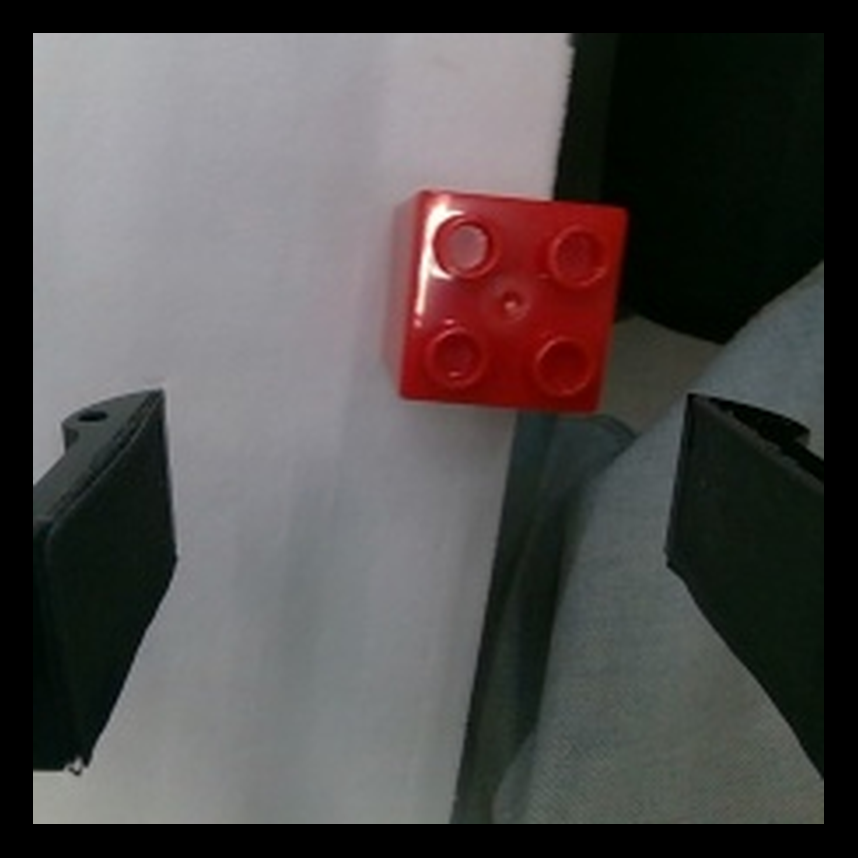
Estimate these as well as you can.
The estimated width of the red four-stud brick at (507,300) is 3.1 centimetres.
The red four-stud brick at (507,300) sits 11.3 centimetres from the camera.
